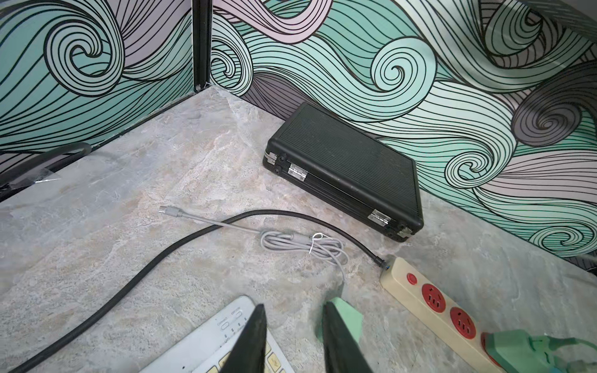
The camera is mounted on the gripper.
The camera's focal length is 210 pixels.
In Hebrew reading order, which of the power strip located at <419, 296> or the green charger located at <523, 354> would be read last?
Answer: the power strip
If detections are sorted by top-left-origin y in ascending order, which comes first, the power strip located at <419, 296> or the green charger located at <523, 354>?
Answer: the power strip
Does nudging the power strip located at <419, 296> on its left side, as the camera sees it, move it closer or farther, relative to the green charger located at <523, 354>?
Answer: closer
